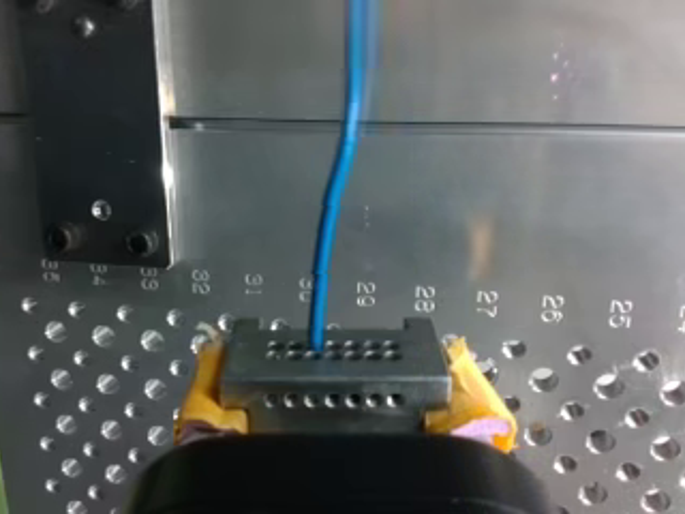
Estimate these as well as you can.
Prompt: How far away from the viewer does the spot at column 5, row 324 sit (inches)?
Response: 9.8

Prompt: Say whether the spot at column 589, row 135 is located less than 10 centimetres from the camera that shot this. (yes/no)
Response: no

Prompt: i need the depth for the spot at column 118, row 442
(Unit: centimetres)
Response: 25.4

